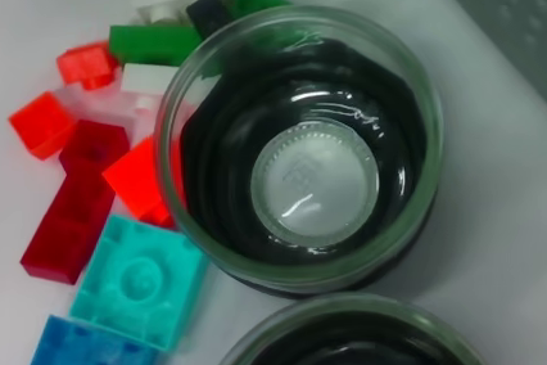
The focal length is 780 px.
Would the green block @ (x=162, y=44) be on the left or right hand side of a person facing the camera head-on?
right

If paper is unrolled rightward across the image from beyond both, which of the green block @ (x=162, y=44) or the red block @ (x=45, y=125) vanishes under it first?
the red block

